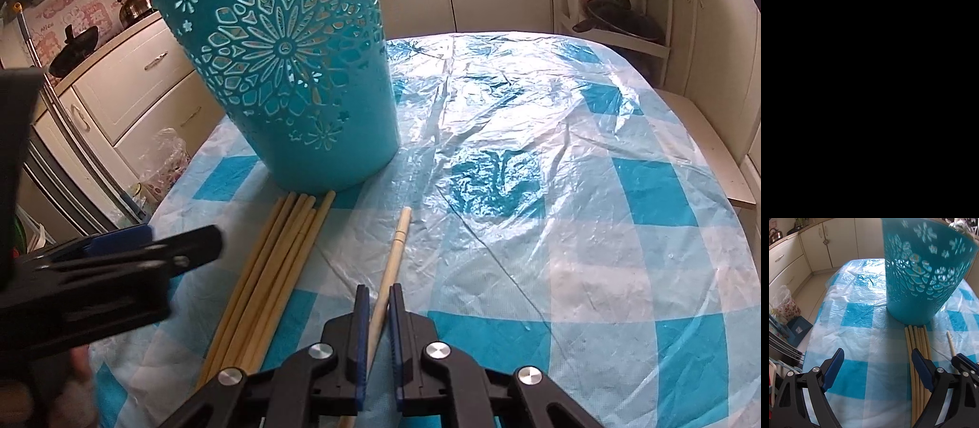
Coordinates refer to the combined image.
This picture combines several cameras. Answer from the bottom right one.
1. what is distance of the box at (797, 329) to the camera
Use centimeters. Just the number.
66.1
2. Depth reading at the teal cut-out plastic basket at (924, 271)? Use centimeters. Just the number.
7.6
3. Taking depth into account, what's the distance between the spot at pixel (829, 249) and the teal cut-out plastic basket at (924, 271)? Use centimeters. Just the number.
126.2
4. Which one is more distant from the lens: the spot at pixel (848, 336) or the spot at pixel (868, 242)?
spot at pixel (868, 242)
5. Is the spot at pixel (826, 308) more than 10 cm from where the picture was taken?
yes
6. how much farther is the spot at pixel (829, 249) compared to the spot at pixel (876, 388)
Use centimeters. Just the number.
73.2
